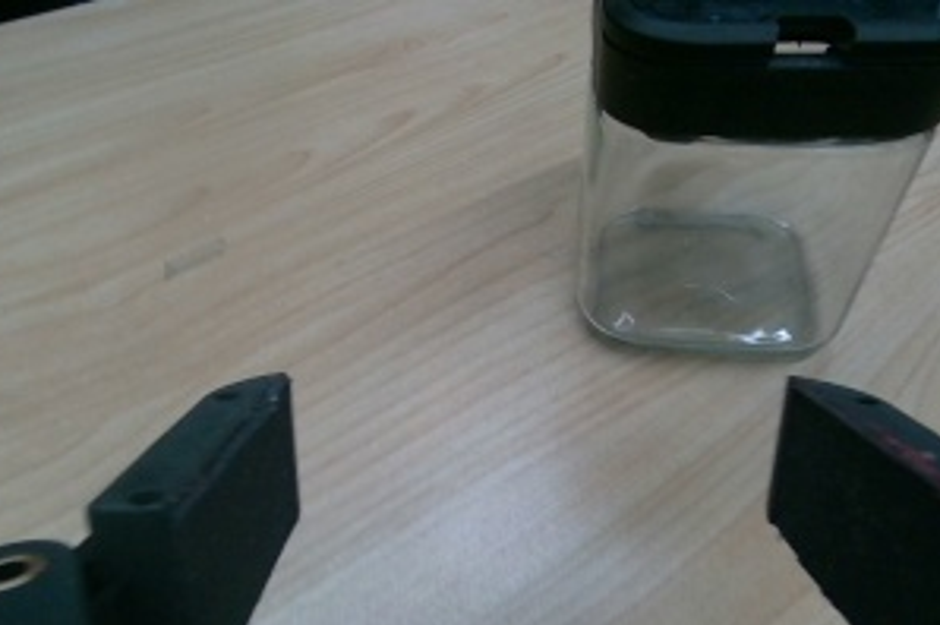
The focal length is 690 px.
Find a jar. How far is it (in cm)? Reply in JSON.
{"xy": [768, 102], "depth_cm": 13.5}
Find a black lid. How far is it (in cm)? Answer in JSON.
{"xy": [742, 71], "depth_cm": 13.0}
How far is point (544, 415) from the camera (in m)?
0.18
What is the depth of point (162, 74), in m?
0.33
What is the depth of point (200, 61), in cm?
33.4
